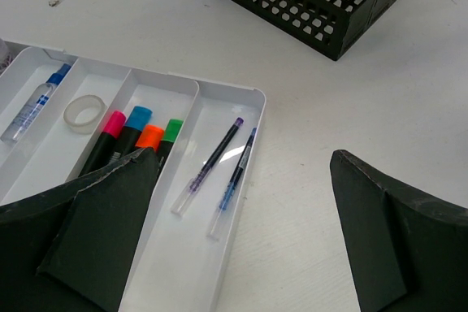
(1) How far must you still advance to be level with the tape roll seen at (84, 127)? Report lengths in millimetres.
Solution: 162 mm
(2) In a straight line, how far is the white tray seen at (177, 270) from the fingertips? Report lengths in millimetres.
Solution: 238 mm
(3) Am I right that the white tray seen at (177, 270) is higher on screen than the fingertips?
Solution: No
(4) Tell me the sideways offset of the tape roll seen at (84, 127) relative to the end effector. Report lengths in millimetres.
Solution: Left: 209 mm
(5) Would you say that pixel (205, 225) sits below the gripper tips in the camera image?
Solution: Yes
